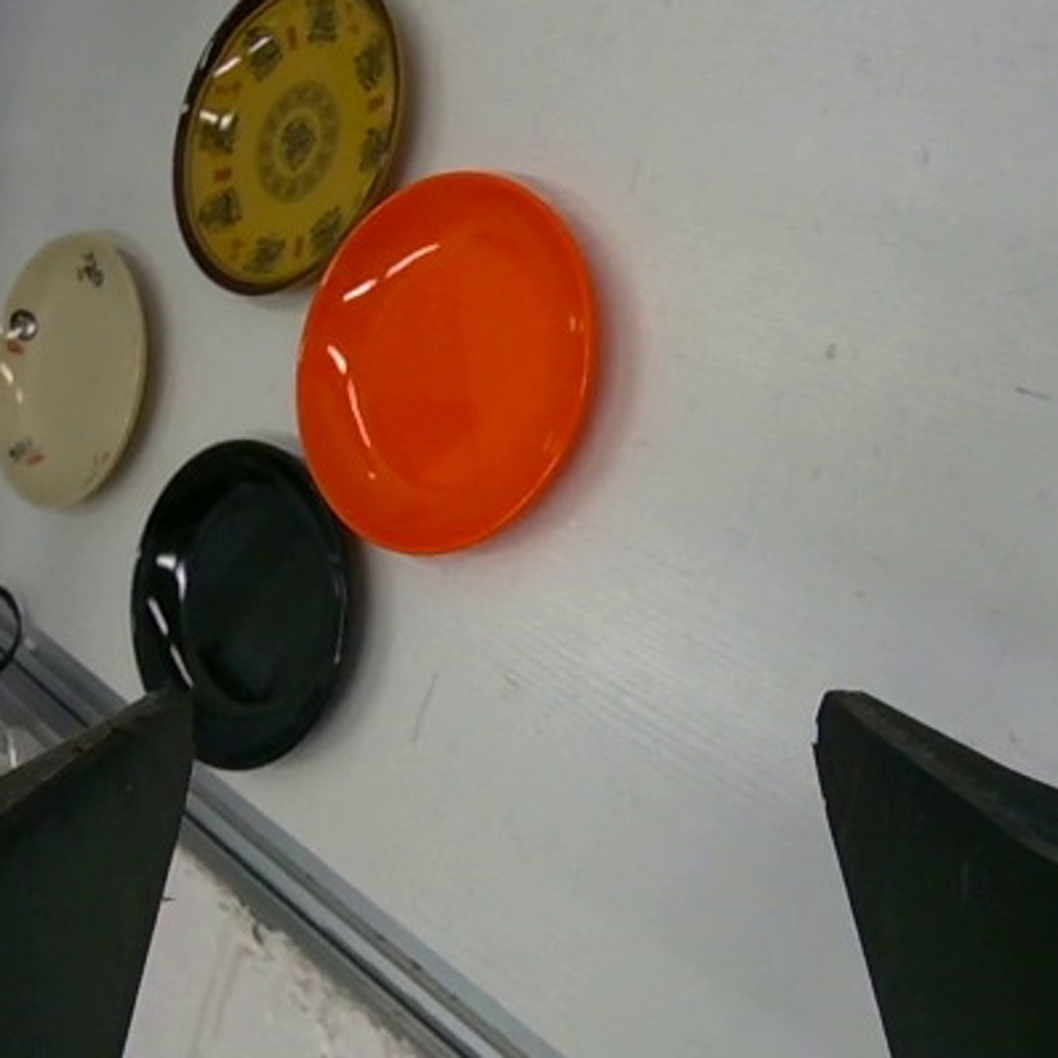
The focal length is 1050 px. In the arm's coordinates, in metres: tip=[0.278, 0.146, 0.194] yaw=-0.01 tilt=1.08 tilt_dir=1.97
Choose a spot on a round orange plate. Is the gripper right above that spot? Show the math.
Round orange plate: at (449, 339)
Spot straight below the gripper: (907, 684)
Error right in the image: about -0.169 m
Error up in the image: about 0.136 m
Image right, in the arm's axes = (cos(yaw), sin(yaw)) = (cos(-0.01), sin(-0.01)) = (1.000, -0.010)
Image up, in the arm's axes = (-sin(yaw), cos(yaw)) = (0.010, 1.000)
Move = error right * image right + error up * image up = -0.169 * (1.000, -0.010) + 0.136 * (0.010, 1.000) = (-0.168, 0.138) m
New position = tip + move = (0.278, 0.146) + (-0.168, 0.138) = (0.110, 0.284) m
Distance to move = sqrt((-0.168)^2 + 0.138^2) = 0.217 m
Lined up (within 0.02 m)? 0.217 >= 0.02, so no
